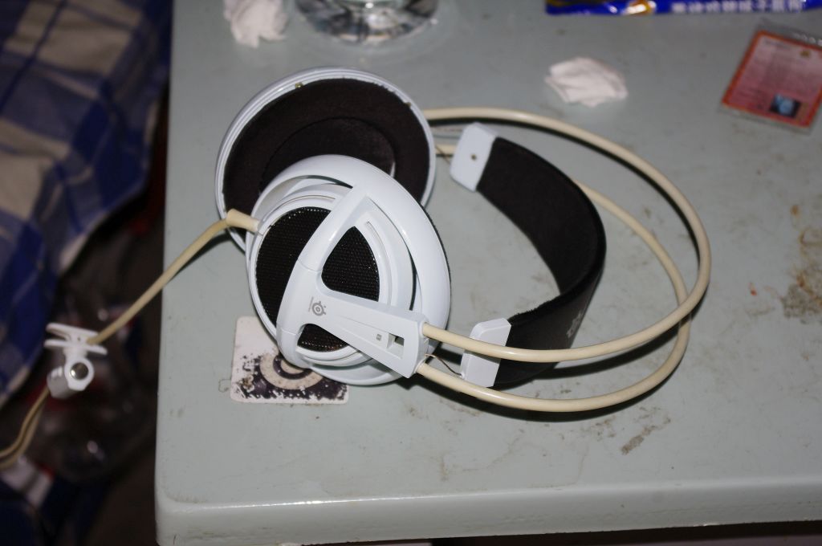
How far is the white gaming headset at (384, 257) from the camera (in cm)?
79.1
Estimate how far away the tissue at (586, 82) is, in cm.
90.9
